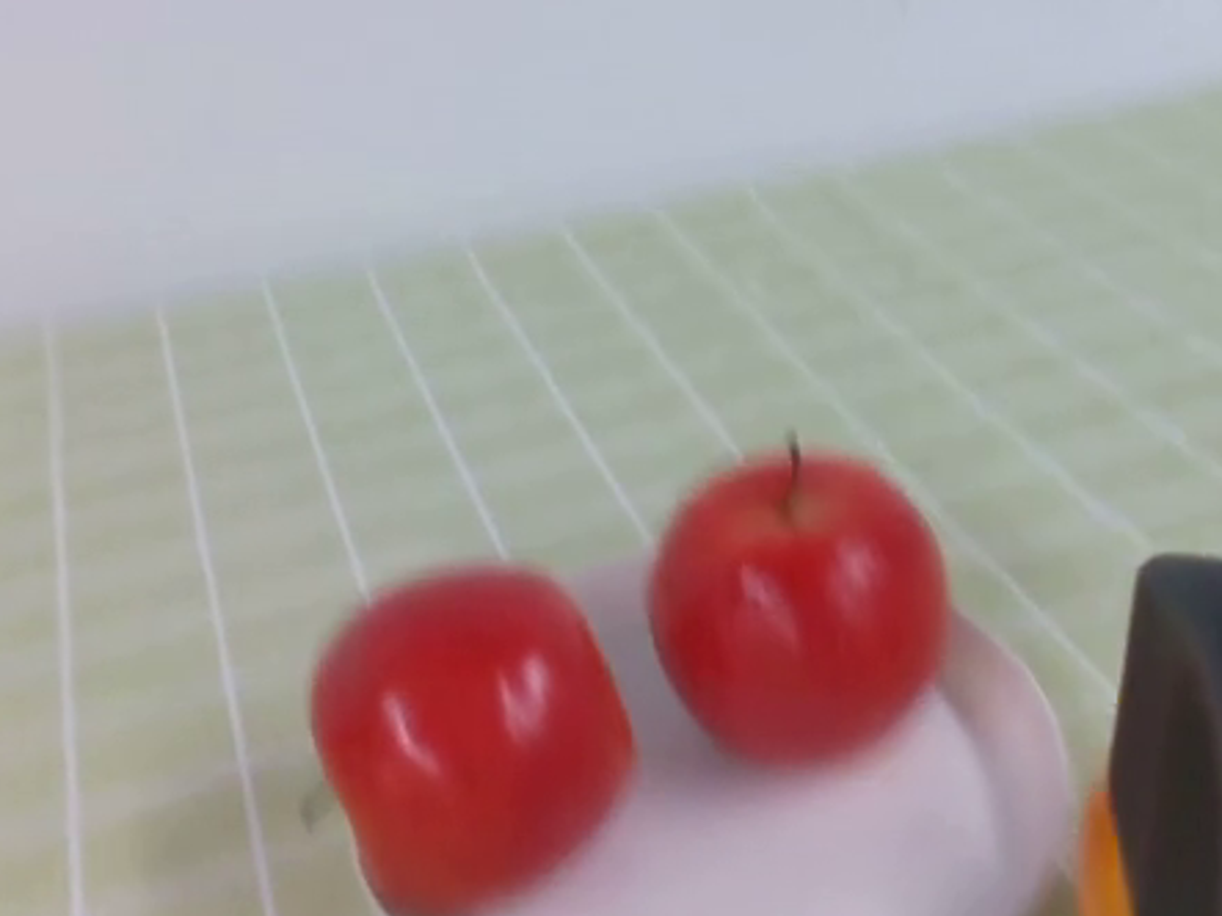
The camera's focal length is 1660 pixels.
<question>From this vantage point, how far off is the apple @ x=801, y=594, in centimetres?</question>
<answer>41.3 centimetres</answer>
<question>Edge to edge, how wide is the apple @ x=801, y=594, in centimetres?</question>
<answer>7.9 centimetres</answer>
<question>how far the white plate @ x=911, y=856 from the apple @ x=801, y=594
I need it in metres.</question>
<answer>0.073 metres</answer>
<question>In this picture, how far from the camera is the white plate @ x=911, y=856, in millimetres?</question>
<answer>421 millimetres</answer>
